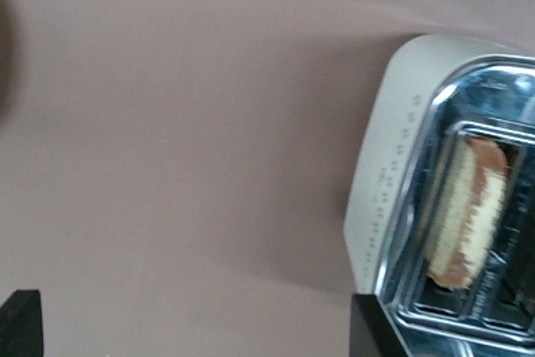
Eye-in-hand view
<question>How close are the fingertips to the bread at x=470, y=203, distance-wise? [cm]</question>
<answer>23.4</answer>
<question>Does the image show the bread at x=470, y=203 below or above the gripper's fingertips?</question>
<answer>above</answer>
